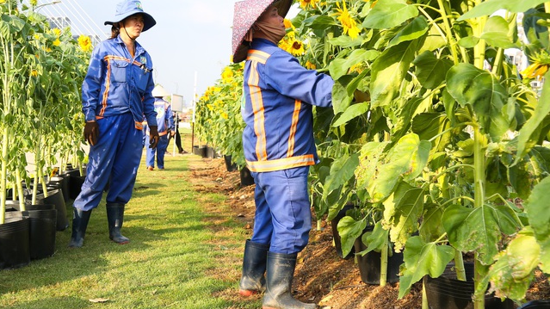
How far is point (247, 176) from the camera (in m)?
8.438
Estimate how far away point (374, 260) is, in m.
3.471
